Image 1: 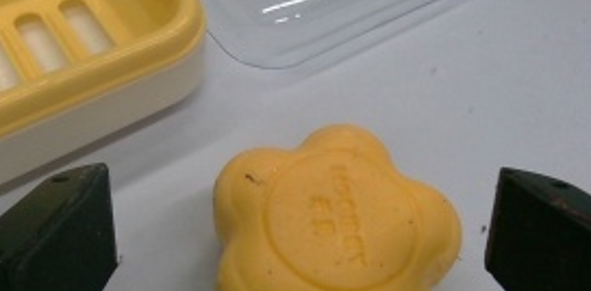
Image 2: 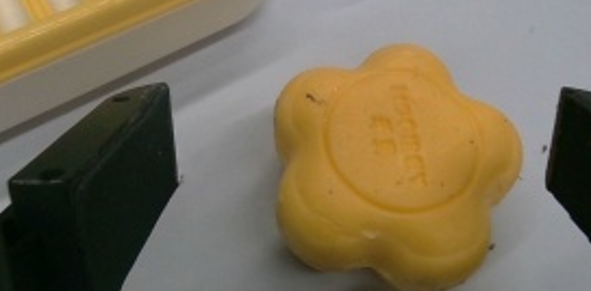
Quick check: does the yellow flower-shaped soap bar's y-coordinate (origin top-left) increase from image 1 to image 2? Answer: No
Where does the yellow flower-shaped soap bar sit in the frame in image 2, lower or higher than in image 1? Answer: Higher
